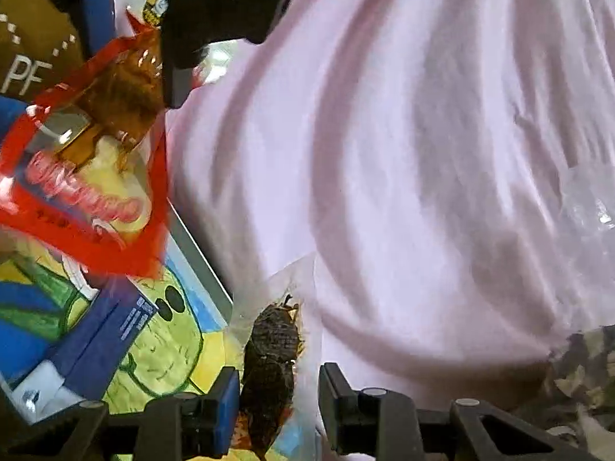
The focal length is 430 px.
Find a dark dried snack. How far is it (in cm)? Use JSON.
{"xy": [273, 348], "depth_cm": 13.9}
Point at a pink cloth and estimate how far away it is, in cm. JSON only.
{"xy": [464, 47], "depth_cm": 41.5}
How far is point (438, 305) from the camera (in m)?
0.458
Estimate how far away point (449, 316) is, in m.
0.463
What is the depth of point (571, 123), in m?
0.447
